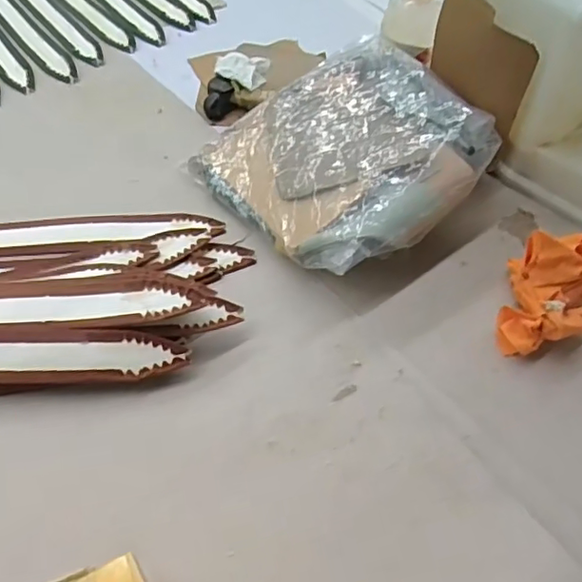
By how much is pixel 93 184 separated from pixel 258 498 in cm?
33.4

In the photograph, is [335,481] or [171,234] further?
[171,234]

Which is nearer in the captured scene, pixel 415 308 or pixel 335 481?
pixel 335 481

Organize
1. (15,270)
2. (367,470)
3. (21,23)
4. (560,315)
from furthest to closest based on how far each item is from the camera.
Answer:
(21,23), (15,270), (560,315), (367,470)

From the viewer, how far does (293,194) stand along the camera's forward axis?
479mm

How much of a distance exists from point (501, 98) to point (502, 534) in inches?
14.46

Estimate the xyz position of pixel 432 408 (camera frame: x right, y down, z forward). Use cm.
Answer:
(9.6, 8.0, 39.4)

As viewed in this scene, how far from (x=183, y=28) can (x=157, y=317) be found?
1.560 ft

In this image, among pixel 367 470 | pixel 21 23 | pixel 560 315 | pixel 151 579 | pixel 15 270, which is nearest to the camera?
pixel 151 579

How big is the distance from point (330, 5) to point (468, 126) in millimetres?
434

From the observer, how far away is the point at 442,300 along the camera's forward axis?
0.456 metres

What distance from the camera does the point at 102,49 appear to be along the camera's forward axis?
68.2 centimetres

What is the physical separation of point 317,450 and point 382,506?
0.053 m

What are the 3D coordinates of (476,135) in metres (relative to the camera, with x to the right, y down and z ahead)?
(0.161, -0.135, 0.503)

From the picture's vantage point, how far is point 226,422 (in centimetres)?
38.7

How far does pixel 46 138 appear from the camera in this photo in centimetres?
58.1

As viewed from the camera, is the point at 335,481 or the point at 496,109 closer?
the point at 335,481

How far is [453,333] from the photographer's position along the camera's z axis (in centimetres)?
43.5

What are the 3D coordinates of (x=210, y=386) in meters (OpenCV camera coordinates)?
(-0.056, 0.067, 0.406)

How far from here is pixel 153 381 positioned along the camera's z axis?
15.97 inches

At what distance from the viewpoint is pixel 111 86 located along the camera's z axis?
2.097 ft

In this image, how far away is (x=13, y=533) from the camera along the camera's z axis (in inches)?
13.59

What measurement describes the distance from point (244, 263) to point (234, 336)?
0.072 metres
